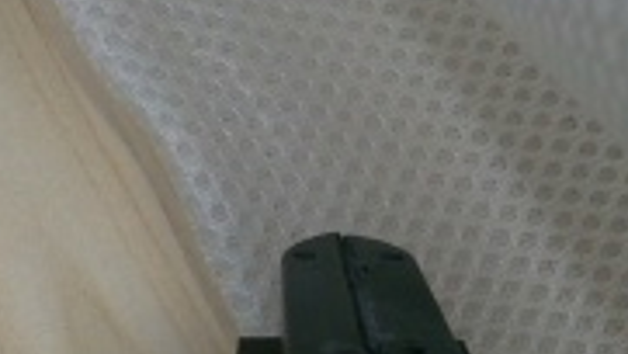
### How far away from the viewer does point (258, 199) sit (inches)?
4.6in

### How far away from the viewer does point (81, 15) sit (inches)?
4.9in

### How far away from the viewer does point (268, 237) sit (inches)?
4.4in

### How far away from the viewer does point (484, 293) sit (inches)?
4.0in

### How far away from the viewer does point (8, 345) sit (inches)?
4.2in

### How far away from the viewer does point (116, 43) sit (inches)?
4.8in

